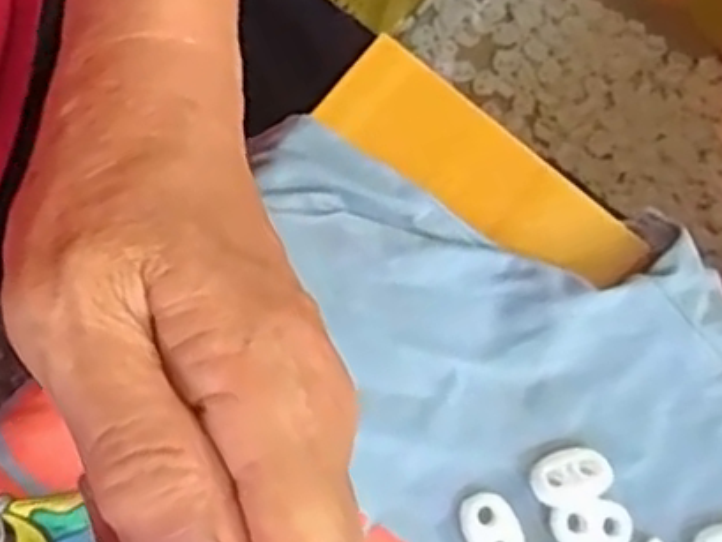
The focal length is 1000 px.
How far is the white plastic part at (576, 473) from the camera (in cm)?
28.6
